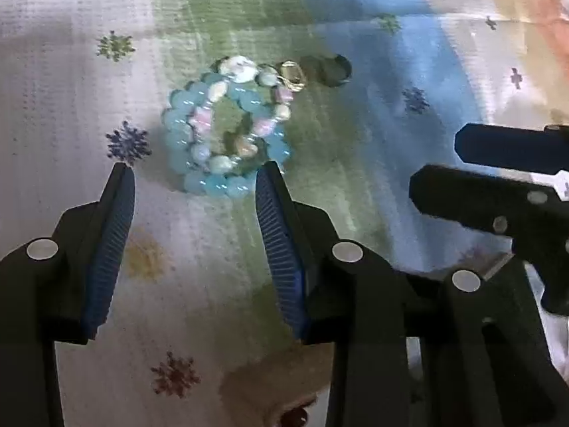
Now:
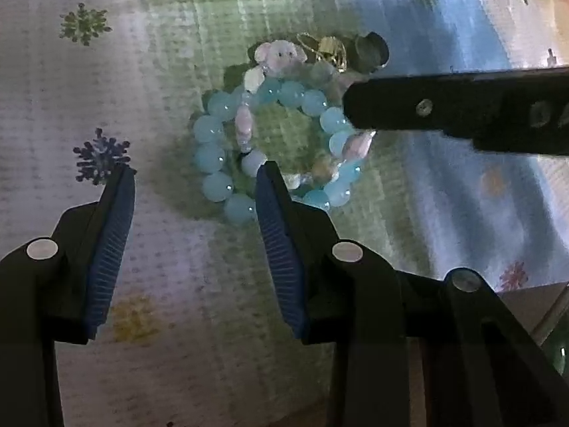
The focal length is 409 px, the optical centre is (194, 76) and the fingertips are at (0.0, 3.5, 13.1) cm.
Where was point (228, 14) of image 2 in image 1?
[222, 41]
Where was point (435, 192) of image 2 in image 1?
[390, 182]
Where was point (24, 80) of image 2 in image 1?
[69, 84]
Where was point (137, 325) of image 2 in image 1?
[147, 264]
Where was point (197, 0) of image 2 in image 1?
[199, 31]
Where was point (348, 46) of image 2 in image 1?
[318, 66]
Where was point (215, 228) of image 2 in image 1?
[210, 197]
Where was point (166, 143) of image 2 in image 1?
[174, 133]
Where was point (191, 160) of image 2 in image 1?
[192, 147]
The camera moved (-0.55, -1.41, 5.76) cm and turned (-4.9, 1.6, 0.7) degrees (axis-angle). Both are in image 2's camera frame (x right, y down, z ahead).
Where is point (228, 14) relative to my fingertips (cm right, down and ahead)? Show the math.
Same point in image 1: (222, 41)
Lens distortion: small
Without the rotation = (222, 41) rotated by (4.9, -1.6, -0.7) degrees = (210, 5)
Parallax in x = 210 − 228 = -18 px
Pixels from centre = 210 − 194 = 16 px
Depth = (focal length × move right − pixels from centre × move ahead) / parallax = (409 × (-0.55) − 16 × 5.76) / (-18) = (-224.95 − 92.16) / (-18) = -317.11 / (-18) = 17.6 cm
Right of the camera = (x − centre x) × depth / focal length = (228 − 194) × 17.6 / 409 = 1.5 cm
Down from the camera = (y − centre y) × depth / focal length = (14 − 76) × 17.6 / 409 = -2.7 cm
Offset = (right, down, depth) − fingertips = (1.5, -2.7, 17.6) − (0.0, 3.5, 13.1) = (1.5, -6.2, 4.5) cm
Would closing now pinch that exact spot? no
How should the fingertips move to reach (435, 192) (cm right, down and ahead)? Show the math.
Same point in image 1: (390, 182)
Lens distortion: too large to triangulate
Depth ≈ 16.8 cm
Right of the camera ≈ 11.7 cm
Down from the camera ≈ 5.7 cm
Offset = (right, down, depth) − fingertips = (11.7, 5.7, 16.8) − (0.0, 3.5, 13.1) = (11.7, 2.2, 3.7) cm
Would closing now pinch that exact spot? no
